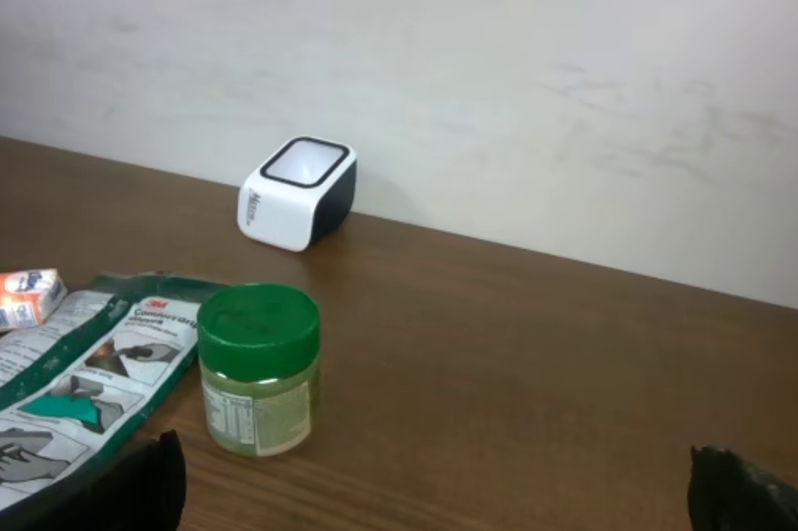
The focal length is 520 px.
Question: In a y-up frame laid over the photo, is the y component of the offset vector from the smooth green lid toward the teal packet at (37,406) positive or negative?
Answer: negative

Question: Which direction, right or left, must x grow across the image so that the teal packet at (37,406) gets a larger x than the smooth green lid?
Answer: left

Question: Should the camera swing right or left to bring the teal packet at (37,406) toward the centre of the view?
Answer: left

